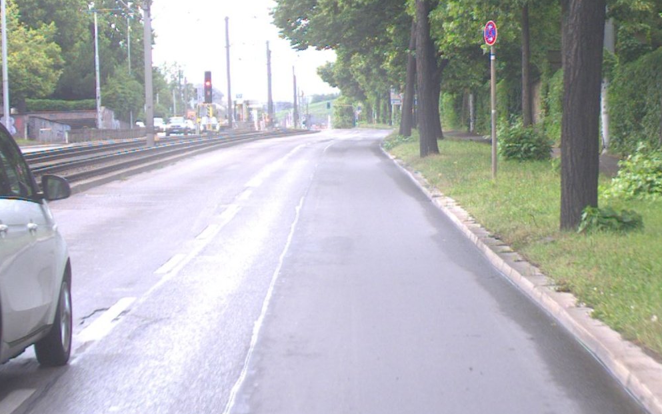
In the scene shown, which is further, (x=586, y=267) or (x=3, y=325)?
(x=586, y=267)

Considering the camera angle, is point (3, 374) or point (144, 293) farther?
point (144, 293)

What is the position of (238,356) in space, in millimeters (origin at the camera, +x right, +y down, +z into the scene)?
(-575, 919, 14194)

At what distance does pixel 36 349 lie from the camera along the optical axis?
12.2m

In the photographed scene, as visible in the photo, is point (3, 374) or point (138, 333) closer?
point (3, 374)

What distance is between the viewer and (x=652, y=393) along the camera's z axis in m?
11.8

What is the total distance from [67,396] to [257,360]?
1.93 metres

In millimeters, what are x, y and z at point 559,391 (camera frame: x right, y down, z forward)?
(1242, 995, 12465)

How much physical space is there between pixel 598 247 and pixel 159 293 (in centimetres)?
403

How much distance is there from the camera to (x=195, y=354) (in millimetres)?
14267

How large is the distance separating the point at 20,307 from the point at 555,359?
376 centimetres

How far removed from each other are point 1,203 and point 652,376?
3.57m

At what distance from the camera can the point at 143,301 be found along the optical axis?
709 inches

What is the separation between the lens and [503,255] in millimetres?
23550

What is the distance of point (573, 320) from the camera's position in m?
16.1

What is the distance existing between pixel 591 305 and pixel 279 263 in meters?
6.70

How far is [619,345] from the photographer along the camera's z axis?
13.7 meters

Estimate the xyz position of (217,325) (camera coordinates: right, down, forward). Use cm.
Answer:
(-79, 82, 1593)

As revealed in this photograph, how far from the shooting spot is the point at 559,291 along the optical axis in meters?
17.7

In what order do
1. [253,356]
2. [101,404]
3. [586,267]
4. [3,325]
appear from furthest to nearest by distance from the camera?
[586,267]
[253,356]
[101,404]
[3,325]

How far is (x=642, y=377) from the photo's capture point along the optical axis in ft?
40.7

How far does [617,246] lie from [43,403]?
952 centimetres

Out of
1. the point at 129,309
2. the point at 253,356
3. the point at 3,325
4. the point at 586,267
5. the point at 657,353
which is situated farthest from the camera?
the point at 586,267
